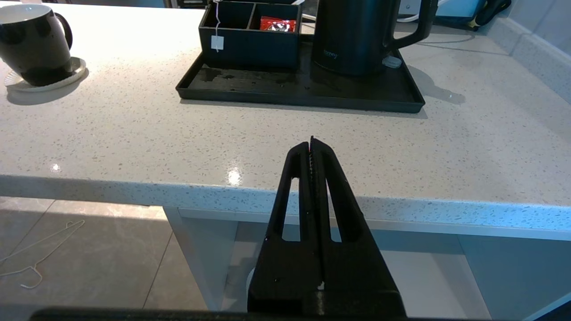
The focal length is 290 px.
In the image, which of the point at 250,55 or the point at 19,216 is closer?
the point at 250,55

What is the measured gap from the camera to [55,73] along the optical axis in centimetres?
43.4

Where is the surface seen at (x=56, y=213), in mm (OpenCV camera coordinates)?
(-1109, 247, 1364)

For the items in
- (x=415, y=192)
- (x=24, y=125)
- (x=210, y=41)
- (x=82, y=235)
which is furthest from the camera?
(x=82, y=235)

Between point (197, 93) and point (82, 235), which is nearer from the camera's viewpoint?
point (197, 93)

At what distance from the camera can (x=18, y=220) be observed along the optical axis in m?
1.335

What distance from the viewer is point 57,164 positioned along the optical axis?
1.007 feet

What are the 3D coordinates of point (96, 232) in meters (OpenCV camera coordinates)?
(-0.882, 0.324, 1.312)

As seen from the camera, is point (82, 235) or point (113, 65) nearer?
point (113, 65)

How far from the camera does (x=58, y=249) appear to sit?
4.085ft

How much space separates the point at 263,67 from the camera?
0.481m

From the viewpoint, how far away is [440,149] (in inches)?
13.59

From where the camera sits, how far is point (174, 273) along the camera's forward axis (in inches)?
47.15

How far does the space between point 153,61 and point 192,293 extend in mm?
968

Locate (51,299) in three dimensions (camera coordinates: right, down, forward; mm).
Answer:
(-912, 530, 1101)

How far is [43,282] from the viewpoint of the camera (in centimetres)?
114.8

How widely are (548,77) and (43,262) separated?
5.696ft

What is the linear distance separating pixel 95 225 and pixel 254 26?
131.1 centimetres

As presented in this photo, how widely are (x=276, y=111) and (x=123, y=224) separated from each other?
1253 mm

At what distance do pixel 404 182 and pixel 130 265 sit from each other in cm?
127.9

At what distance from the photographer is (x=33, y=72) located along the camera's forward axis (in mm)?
422

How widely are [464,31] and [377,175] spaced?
0.544m

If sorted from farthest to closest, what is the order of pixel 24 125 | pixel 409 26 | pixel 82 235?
pixel 82 235 → pixel 409 26 → pixel 24 125
